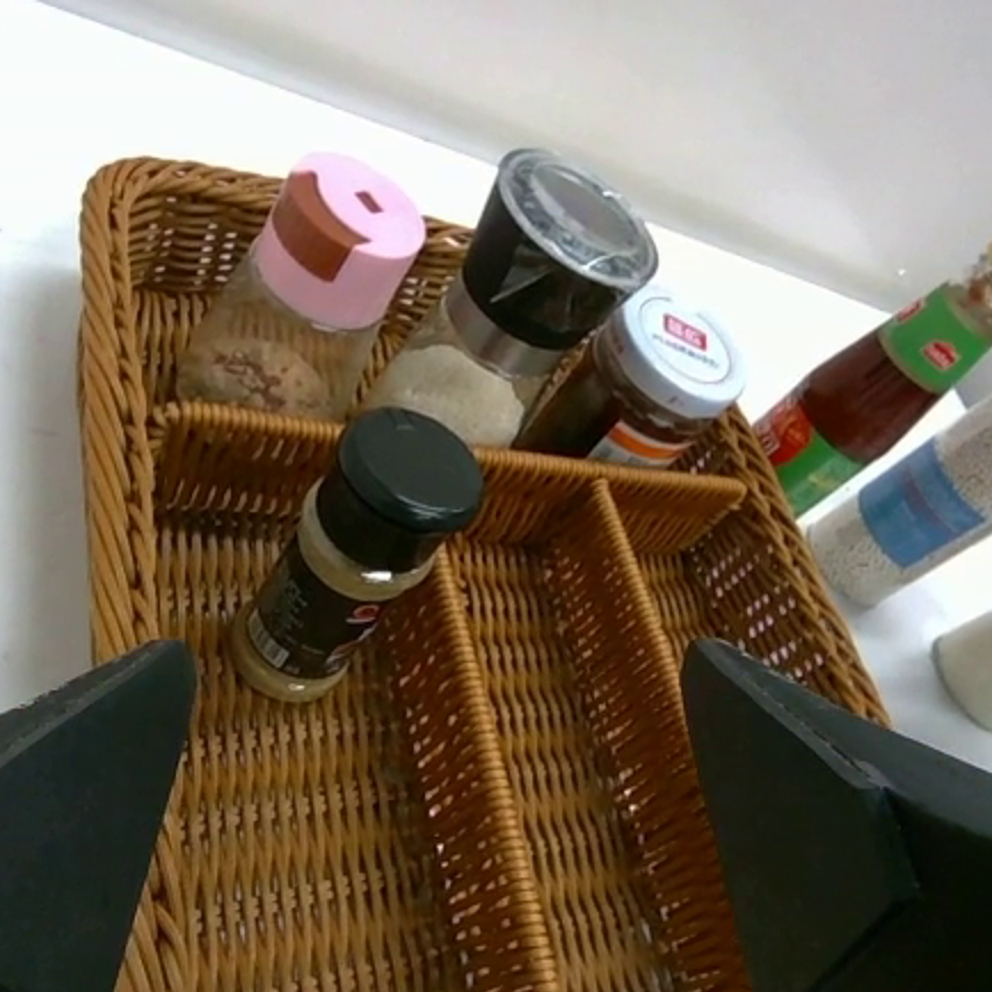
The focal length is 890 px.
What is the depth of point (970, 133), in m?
0.648
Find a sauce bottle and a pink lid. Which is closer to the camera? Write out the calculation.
Sauce bottle: at (860, 401), depth ≈ 40.0 cm
Pink lid: at (337, 245), depth ≈ 26.5 cm
Comparison: 26.5 < 40.0
Answer: pink lid
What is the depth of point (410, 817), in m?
0.295
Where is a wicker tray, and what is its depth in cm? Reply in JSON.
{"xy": [435, 878], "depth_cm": 28.3}
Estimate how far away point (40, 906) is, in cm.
9.7
